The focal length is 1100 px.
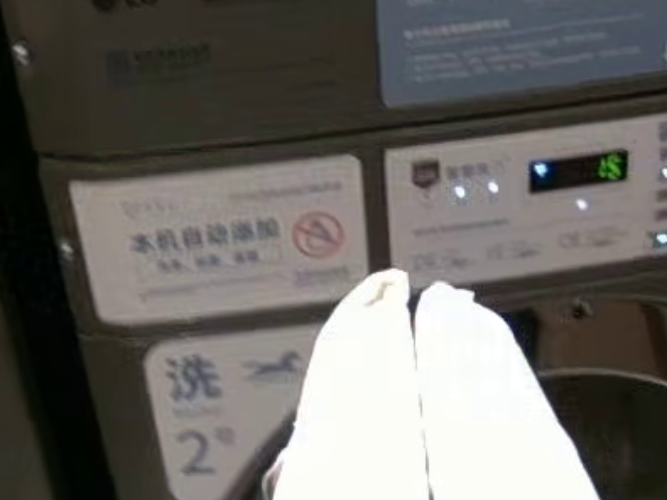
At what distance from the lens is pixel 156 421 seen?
0.807m

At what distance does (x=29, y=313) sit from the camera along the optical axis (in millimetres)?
818

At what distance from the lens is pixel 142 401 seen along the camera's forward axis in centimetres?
79.9

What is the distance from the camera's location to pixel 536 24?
27.98 inches

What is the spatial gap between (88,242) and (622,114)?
36.2 cm

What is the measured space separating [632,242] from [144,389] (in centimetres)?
36.1

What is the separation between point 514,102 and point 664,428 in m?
0.322

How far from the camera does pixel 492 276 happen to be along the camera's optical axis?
78.2 cm

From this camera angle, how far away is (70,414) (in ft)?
2.917

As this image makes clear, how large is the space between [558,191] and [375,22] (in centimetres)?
17.3

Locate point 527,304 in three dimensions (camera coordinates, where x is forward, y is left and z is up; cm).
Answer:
(79.9, -13.8, -4.0)

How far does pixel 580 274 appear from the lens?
0.795m

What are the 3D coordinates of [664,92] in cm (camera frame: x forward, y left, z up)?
(74.5, -21.5, 10.1)

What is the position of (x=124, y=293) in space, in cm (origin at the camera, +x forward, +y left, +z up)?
(76.0, 14.4, -3.0)

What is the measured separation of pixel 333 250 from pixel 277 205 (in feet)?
0.166

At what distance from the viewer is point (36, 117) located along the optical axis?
71.8 centimetres

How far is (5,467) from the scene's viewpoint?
82.5cm
